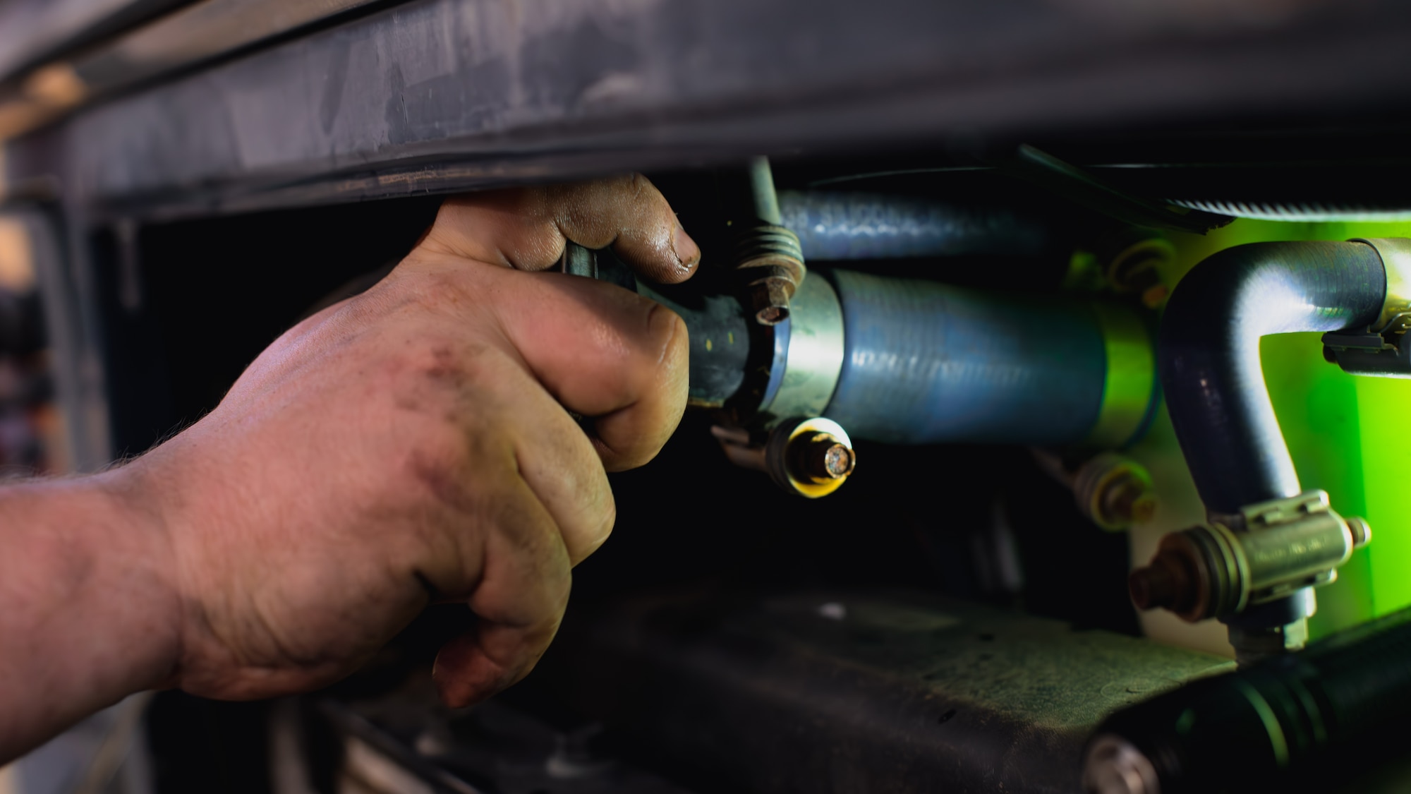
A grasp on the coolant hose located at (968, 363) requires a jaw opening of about 1.6 inches.
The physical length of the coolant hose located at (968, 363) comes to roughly 3.9 inches.
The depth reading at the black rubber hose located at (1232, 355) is 8.7 inches.
